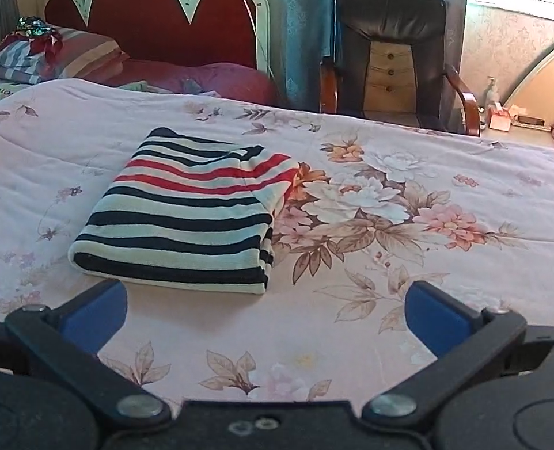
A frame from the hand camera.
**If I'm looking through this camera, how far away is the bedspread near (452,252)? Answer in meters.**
Approximately 0.465 m.

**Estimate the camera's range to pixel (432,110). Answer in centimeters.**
156.9 cm, roughly.

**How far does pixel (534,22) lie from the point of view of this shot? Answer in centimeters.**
Maybe 145.4 cm.

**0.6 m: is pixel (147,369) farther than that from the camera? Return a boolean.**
False

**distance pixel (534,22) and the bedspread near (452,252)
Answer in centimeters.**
161.5 cm or so.

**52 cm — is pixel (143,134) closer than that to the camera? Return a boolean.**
False

